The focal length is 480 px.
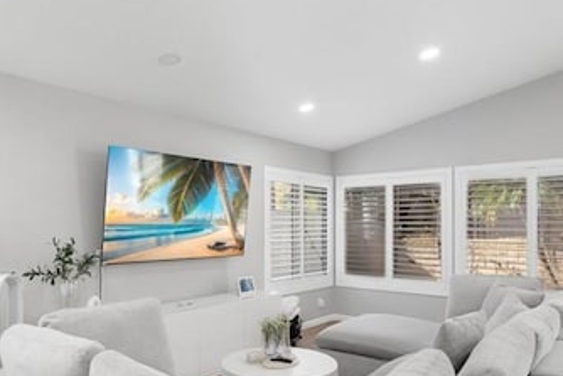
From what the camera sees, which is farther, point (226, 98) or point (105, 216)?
point (226, 98)

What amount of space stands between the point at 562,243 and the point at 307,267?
2.69 meters

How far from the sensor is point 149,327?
2.39 m

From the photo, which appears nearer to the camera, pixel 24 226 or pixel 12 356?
pixel 12 356

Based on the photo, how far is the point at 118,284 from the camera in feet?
12.3

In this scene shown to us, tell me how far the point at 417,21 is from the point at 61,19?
2.32m

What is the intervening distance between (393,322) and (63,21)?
3.19 m

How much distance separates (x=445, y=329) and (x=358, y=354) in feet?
5.63

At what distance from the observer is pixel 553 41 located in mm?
4352

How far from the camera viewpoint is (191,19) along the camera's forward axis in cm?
301

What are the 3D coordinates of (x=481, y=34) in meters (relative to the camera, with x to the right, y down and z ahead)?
(1.49, -1.12, 3.97)

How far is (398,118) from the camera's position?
18.7ft

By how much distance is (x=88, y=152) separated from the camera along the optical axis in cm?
365

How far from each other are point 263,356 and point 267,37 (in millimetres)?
2126

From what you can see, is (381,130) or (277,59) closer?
(277,59)

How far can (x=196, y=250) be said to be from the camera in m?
4.35

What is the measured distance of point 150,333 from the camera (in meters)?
2.39

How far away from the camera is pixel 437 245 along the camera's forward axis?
18.7 ft

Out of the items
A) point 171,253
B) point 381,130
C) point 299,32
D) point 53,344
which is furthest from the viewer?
point 381,130

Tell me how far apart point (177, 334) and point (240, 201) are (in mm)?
1635

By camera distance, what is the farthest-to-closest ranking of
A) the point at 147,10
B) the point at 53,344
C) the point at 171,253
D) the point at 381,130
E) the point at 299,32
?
the point at 381,130 → the point at 171,253 → the point at 299,32 → the point at 147,10 → the point at 53,344

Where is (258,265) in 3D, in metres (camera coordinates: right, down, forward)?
(-0.27, 0.89, 5.25)

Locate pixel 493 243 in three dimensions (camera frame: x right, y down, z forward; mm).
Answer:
(2252, 635, 5307)
